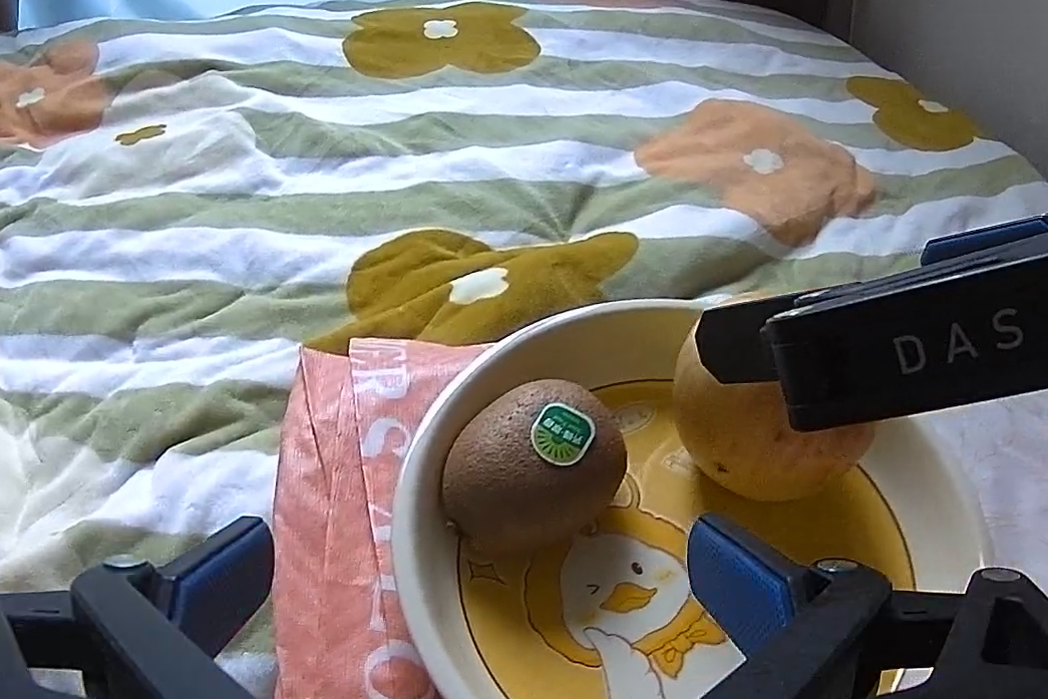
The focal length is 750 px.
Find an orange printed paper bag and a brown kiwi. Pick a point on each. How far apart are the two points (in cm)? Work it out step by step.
Orange printed paper bag: pixel (344, 513), depth ≈ 24.1 cm
Brown kiwi: pixel (533, 466), depth ≈ 22.2 cm
Gap across the image ≈ 6.4 cm
Depth gap = 24.1 − 22.2 = 1.9 cm
Total distance = √(gap across the image² + depth gap²) = √(6.4² + 1.9²) = 6.7 cm
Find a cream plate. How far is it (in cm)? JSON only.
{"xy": [947, 513], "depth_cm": 22.4}
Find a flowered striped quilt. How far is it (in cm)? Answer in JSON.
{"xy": [295, 181], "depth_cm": 74.4}
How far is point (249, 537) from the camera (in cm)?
13.5
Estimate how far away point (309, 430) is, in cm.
27.0
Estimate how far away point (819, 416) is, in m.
0.12
